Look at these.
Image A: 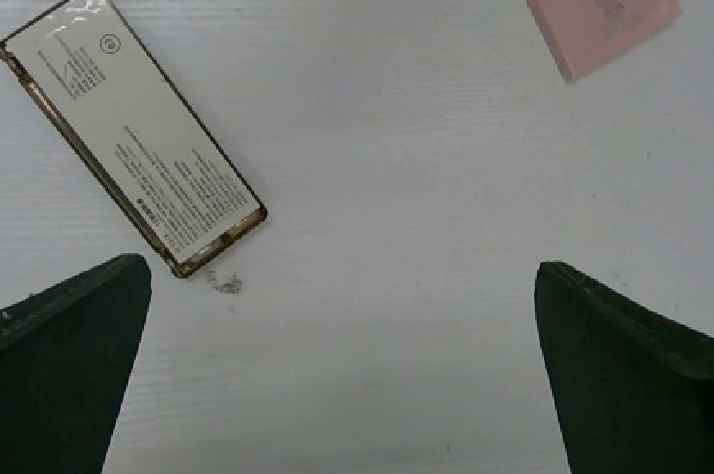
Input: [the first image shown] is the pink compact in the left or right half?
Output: right
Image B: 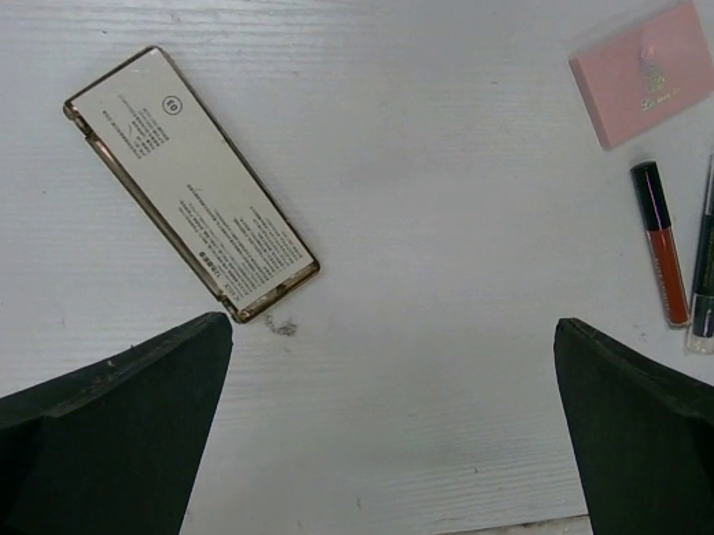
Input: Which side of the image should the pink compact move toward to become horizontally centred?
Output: left
